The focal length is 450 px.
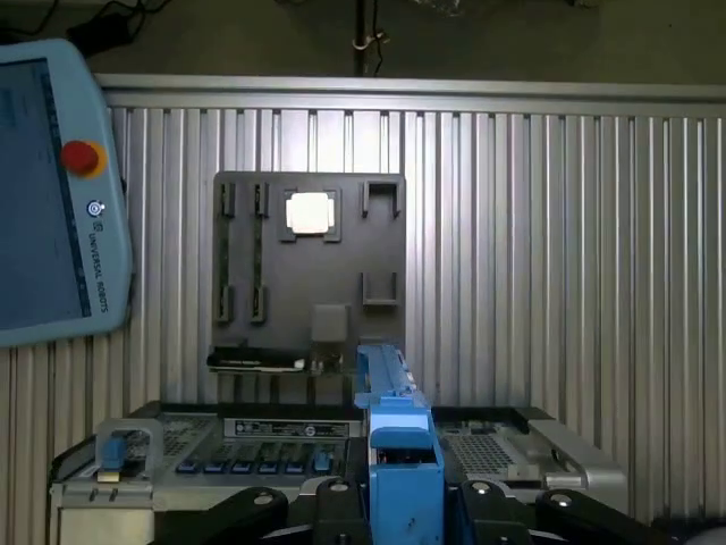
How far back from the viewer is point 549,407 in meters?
0.488

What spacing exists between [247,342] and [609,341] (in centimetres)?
39.4

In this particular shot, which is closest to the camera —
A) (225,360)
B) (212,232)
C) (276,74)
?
(225,360)

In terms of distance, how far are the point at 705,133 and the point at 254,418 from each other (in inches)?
23.32

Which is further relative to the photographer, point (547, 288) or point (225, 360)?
point (547, 288)

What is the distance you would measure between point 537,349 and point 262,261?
312mm

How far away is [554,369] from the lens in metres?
0.489

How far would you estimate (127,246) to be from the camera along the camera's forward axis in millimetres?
445

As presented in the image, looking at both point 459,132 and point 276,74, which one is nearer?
point 459,132

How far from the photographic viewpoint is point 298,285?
473 millimetres

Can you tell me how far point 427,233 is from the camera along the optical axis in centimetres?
48.7

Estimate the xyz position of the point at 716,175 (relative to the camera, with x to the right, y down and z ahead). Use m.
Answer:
(0.403, -0.117, 0.503)

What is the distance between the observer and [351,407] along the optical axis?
475 millimetres

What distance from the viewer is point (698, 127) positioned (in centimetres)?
50.4

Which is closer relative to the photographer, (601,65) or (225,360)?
(225,360)

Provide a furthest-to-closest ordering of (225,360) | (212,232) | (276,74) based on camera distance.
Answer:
(276,74), (212,232), (225,360)

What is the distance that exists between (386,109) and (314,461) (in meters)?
0.363

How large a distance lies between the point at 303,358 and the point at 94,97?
1.079ft

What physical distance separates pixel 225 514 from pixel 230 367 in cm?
32.9

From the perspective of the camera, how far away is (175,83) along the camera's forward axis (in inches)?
18.93

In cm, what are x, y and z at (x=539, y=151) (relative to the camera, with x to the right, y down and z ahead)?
(19.7, -14.0, 49.5)

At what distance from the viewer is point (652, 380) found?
0.492 metres

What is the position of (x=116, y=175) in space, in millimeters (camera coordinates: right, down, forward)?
(-246, -102, 443)
